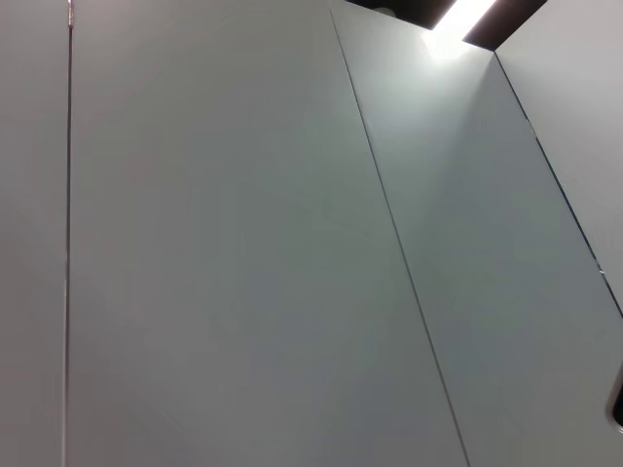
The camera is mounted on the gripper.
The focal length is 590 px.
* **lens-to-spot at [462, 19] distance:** 248.3 cm
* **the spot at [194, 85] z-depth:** 70.9 cm
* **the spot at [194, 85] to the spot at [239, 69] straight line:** 7.9 cm
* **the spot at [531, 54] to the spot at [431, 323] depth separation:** 38.0 cm
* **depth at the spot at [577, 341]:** 76.7 cm
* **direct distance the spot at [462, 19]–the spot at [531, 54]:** 156.7 cm
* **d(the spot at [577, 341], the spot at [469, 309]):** 17.0 cm
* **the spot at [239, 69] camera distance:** 76.2 cm
